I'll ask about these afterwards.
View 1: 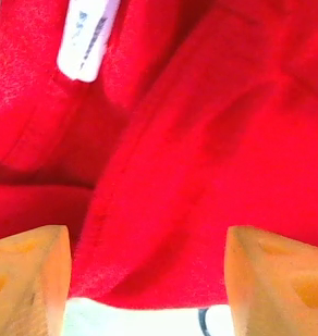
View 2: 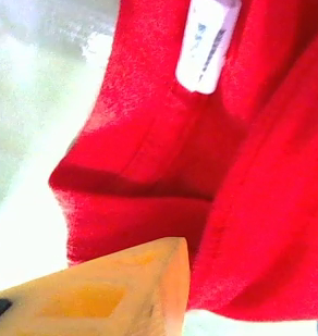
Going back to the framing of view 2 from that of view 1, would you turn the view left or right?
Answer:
left
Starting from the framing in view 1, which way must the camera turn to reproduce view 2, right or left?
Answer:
left
